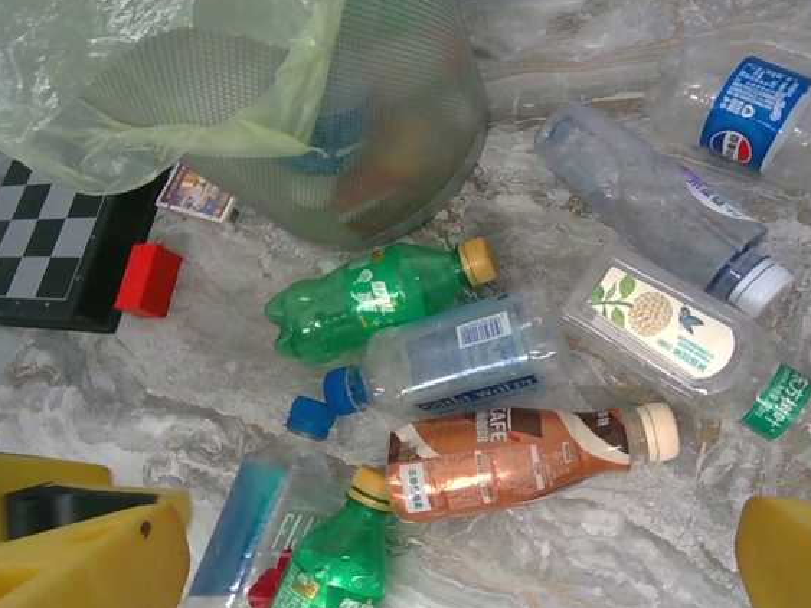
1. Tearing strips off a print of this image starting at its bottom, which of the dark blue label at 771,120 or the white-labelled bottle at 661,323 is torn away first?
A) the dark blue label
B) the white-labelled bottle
B) the white-labelled bottle
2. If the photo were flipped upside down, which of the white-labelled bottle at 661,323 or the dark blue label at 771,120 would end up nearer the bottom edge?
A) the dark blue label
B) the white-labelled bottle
A) the dark blue label
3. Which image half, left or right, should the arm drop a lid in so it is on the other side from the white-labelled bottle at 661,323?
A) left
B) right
A) left
